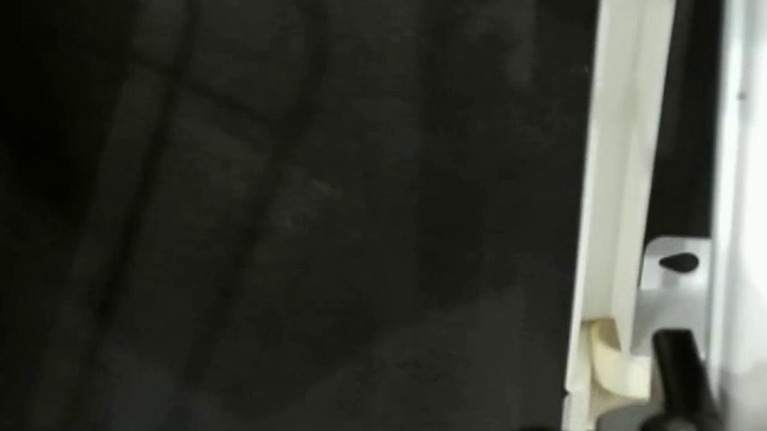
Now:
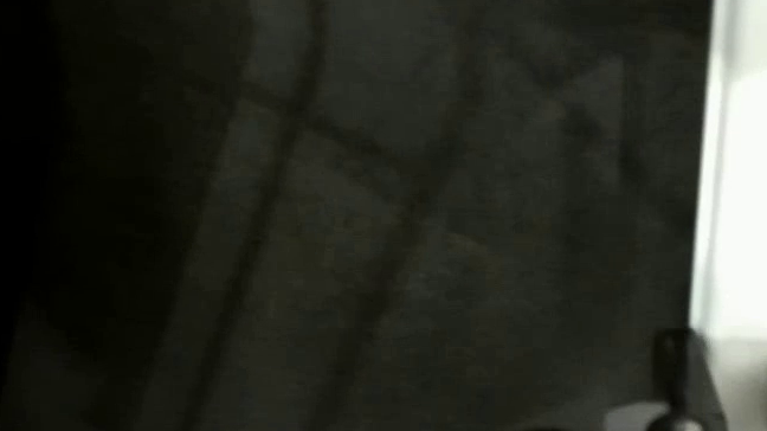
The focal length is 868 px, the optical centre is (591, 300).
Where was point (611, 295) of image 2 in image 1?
[446, 233]
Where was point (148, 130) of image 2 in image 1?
[54, 88]
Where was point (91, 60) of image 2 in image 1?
[5, 30]
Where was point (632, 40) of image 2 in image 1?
[447, 25]
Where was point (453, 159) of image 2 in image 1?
[308, 117]
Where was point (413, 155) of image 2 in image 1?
[275, 114]
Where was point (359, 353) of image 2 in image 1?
[239, 278]
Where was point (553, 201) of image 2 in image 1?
[392, 154]
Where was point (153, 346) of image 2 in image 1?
[65, 269]
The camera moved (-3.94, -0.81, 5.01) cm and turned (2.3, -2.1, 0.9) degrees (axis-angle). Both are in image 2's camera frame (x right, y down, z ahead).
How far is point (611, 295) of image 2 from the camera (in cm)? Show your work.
Same point in image 1: (446, 233)
Lens distortion: small
With the camera's turn undone = (446, 233) rotated by (-2.3, 2.1, -0.9) degrees = (478, 270)
Parallax in x = 478 - 611 = -133 px
Pixels from centre = 478 - 591 = -113 px
Depth = (focal length * move right - pixels from centre * move ahead) / parallax = (868 * (-3.94) - (-113) * 5.01) / (-133) = (-3419.92 - (-566.13)) / (-133) = -2853.79 / (-133) = 21.5 cm
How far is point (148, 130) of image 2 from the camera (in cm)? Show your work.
Same point in image 1: (54, 88)
Lens distortion: small
With the camera's turn undone = (54, 88) rotated by (-2.3, 2.1, -0.9) degrees = (99, 137)
Parallax in x = 99 - 148 = -49 px
Pixels from centre = 99 - 591 = -492 px
Depth = (focal length * move right - pixels from centre * move ahead) / parallax = (868 * (-3.94) - (-492) * 5.01) / (-49) = (-3419.92 - (-2464.92)) / (-49) = -955 / (-49) = 19.5 cm
